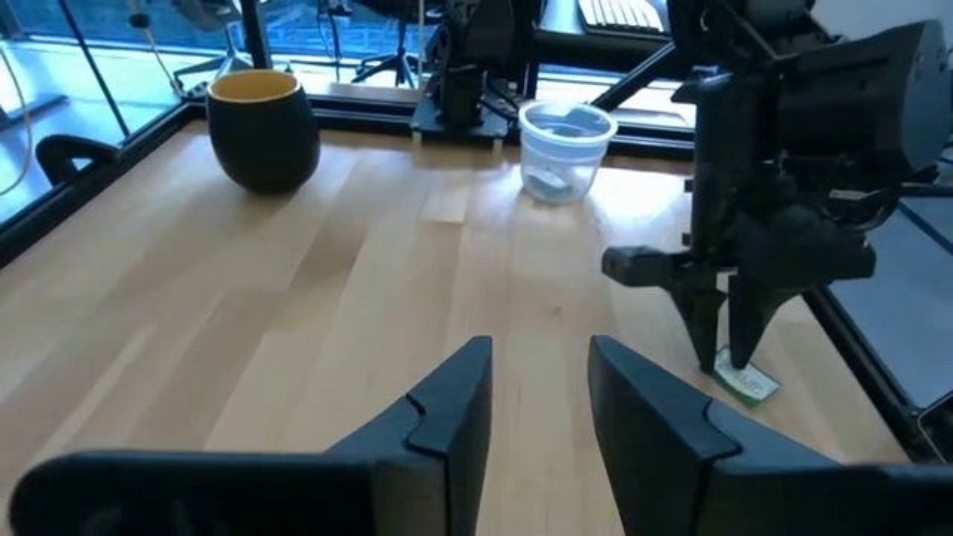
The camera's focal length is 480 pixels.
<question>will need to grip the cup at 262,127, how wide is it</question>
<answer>The cup at 262,127: about 100 mm.</answer>
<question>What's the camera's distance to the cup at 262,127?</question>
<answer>About 458 mm.</answer>
